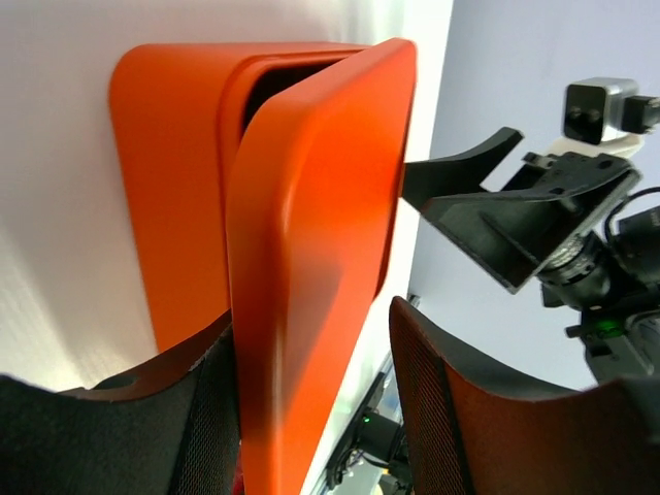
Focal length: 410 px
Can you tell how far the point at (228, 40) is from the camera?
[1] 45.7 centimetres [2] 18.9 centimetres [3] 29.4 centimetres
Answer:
[2] 18.9 centimetres
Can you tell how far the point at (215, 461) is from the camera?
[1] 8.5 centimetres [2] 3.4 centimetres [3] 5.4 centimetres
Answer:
[1] 8.5 centimetres
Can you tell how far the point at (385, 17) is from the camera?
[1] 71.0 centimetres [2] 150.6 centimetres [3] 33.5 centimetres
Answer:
[3] 33.5 centimetres
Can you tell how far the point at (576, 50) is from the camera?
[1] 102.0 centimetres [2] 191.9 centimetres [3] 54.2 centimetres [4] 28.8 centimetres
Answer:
[3] 54.2 centimetres
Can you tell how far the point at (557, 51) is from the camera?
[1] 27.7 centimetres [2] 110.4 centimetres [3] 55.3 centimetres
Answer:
[3] 55.3 centimetres
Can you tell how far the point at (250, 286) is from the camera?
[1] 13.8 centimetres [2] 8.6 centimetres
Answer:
[2] 8.6 centimetres
